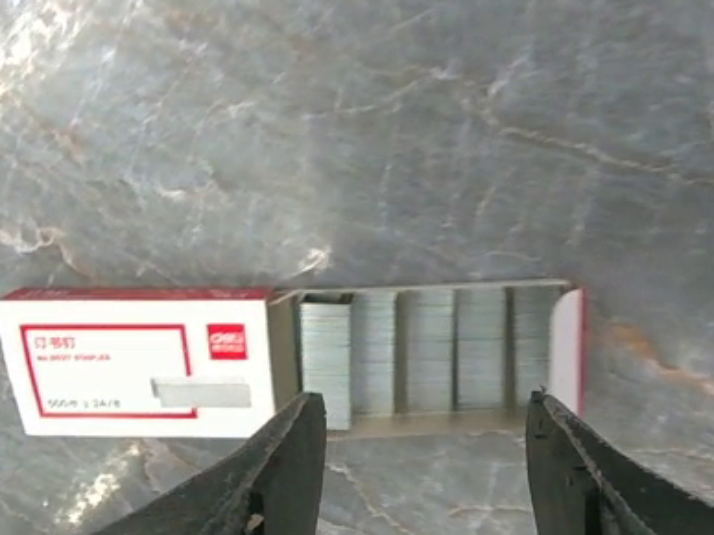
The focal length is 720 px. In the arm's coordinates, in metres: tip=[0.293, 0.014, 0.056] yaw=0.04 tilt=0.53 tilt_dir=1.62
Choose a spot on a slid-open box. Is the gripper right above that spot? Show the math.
Slid-open box: pixel (423, 358)
Spot straight below the gripper: (424, 333)
Offset right in the picture ≈ 0.000 m
Offset up in the picture ≈ -0.007 m
Picture right, in the arm's axes = (cos(yaw), sin(yaw)) = (cos(0.04), sin(0.04)) = (0.999, 0.040)
Picture up, in the arm's axes = (-sin(yaw), cos(yaw)) = (-0.040, 0.999)
Move = offset right × picture right + offset up × picture up = 0.000 × (0.999, 0.040) + (-0.007) × (-0.040, 0.999) = (0.000, -0.007) m
Target = tip + move = (0.293, 0.014) + (0.000, -0.007) = (0.293, 0.007) m
Length of the move = √(0.000² + (-0.007)²) = 0.007 m
Lined up (within 0.02 m)? 0.007 < 0.02, so yes
